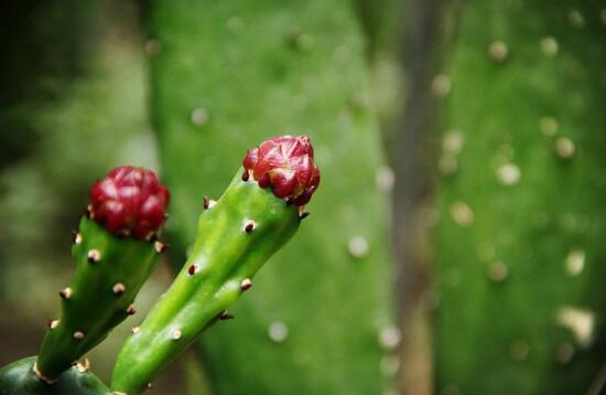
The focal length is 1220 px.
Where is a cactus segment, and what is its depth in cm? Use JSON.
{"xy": [95, 294], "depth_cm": 28.9}
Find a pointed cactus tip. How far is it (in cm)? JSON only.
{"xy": [129, 202], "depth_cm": 27.5}
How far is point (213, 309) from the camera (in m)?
0.302
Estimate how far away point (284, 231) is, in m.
0.297
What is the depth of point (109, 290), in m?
0.289
